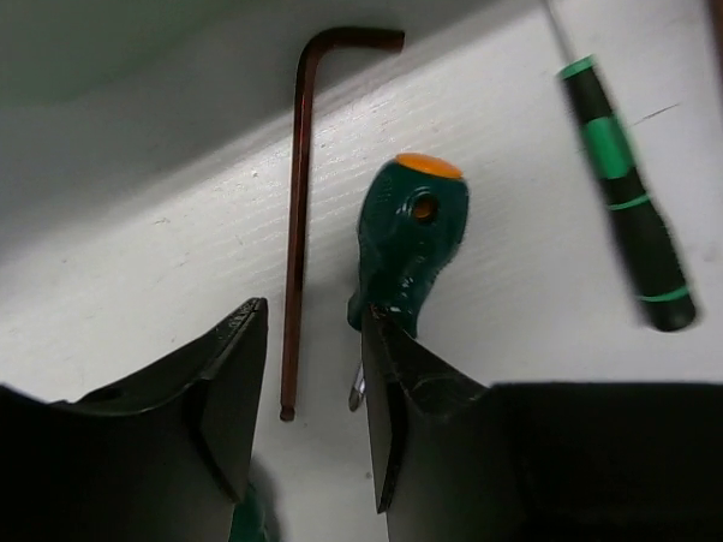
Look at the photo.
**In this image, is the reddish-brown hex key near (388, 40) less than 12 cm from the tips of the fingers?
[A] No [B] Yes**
B

